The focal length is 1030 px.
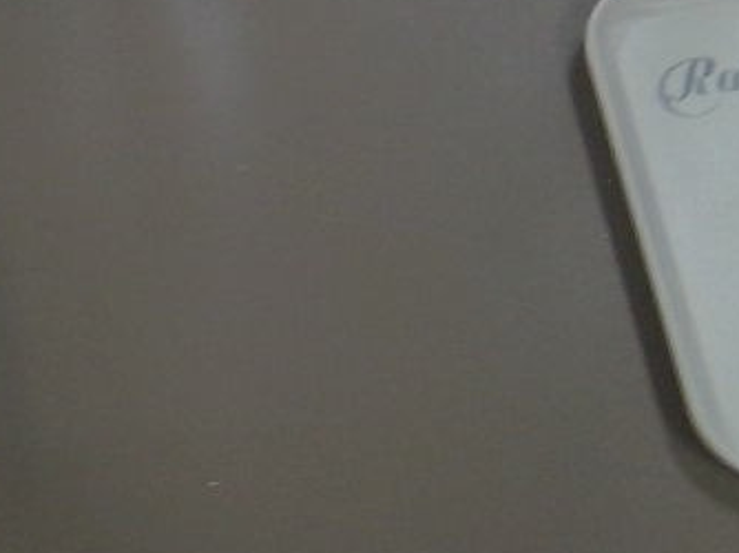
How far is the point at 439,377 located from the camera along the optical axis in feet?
1.316

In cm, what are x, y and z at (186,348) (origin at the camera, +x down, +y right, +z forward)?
(2.8, -7.1, 39.7)

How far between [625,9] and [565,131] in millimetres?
62

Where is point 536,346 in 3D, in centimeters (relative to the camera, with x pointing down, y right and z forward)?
(2.7, 6.4, 40.9)

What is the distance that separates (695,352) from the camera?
410mm

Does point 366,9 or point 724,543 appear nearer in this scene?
point 724,543

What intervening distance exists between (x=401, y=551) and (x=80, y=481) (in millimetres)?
122

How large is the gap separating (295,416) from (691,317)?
6.25 inches

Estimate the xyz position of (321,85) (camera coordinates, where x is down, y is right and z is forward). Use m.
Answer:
(-0.081, -0.021, 0.443)

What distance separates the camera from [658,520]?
1.273 ft

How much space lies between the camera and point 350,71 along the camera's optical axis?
446mm

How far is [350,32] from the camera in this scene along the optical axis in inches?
17.85

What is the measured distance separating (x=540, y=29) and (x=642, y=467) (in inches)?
7.55

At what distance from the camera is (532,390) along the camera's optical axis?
0.402 metres

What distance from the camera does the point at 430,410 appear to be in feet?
1.299

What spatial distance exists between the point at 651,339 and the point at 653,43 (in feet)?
0.435

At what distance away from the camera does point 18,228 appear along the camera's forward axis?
0.409 metres

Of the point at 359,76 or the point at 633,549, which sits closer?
the point at 633,549

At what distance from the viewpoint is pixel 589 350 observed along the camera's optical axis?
0.410 metres

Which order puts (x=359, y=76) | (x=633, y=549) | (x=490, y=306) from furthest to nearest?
(x=359, y=76) > (x=490, y=306) > (x=633, y=549)

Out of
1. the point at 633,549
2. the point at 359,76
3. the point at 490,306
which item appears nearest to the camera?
the point at 633,549

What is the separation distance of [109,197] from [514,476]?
19.5 centimetres
